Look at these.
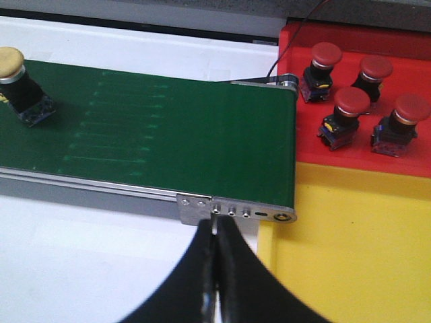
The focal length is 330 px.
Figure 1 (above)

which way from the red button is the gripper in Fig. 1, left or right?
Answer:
Left
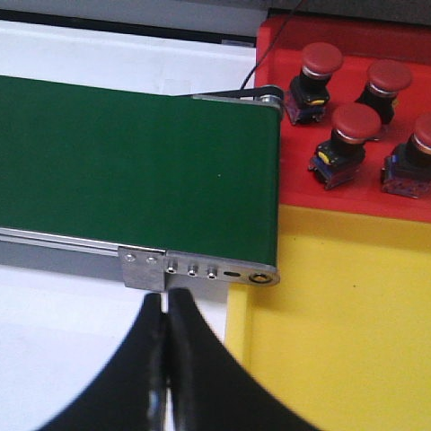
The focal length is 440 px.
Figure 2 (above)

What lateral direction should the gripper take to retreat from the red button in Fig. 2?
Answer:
Left
